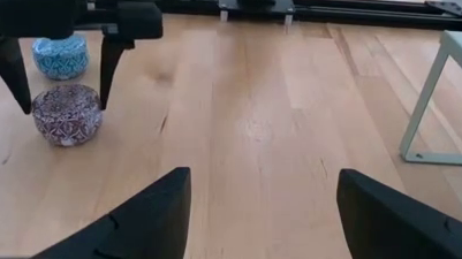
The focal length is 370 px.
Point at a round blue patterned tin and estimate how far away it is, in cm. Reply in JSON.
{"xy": [59, 54], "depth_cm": 43.2}
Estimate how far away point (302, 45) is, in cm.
56.9
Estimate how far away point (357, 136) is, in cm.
41.3
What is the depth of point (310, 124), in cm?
42.1
